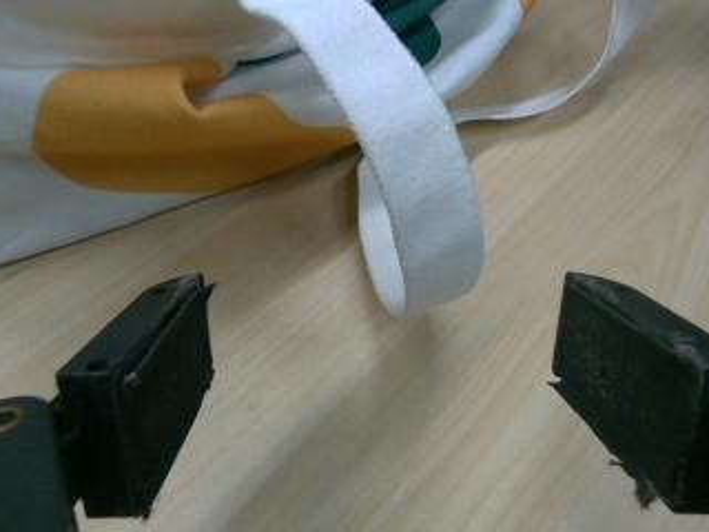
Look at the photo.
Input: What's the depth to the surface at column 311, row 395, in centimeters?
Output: 15.2 centimetres.
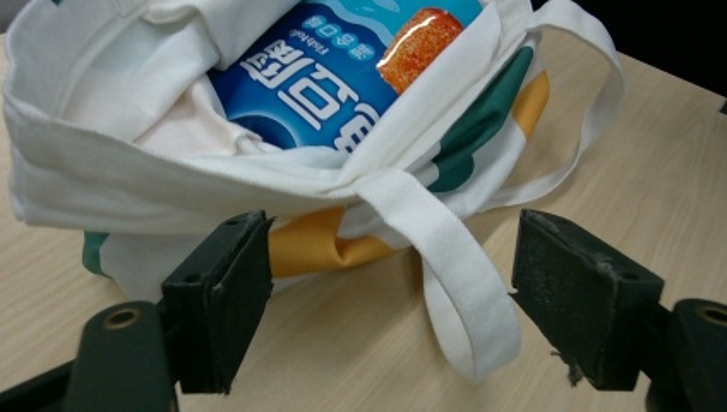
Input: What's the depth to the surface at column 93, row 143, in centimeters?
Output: 11.5 centimetres.
